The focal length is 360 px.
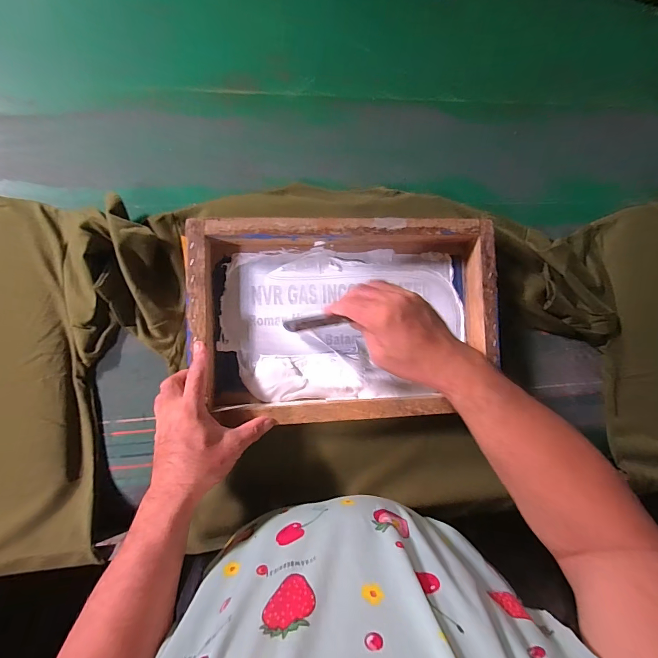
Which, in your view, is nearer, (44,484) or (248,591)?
(248,591)

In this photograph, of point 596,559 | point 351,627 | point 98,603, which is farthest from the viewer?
point 98,603

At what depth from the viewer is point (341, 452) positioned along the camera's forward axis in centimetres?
52.5

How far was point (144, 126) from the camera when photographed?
0.521m

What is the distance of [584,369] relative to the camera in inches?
23.15

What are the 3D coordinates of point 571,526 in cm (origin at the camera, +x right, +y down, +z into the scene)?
(21.8, 17.8, 32.3)

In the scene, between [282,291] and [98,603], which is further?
[282,291]

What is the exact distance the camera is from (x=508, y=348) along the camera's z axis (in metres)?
0.589

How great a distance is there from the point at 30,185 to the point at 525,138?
0.776 meters

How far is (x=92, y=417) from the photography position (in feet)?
1.590

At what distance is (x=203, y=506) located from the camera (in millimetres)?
483

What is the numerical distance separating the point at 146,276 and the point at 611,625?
57.4 cm

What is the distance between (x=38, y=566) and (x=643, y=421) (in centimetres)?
129.2

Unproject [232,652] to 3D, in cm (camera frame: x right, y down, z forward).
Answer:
(-7.0, 23.4, 26.0)

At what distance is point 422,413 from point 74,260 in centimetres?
50.8

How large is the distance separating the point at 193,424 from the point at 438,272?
40.1cm

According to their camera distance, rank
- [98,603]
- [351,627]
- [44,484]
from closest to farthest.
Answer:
[351,627], [98,603], [44,484]

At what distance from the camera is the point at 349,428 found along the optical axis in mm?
530

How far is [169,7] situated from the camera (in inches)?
23.00

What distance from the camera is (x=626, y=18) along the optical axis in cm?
63.3

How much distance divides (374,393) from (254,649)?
0.310 metres

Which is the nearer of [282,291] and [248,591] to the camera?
[248,591]

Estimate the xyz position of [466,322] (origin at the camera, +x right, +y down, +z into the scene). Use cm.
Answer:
(21.0, -1.0, 55.2)
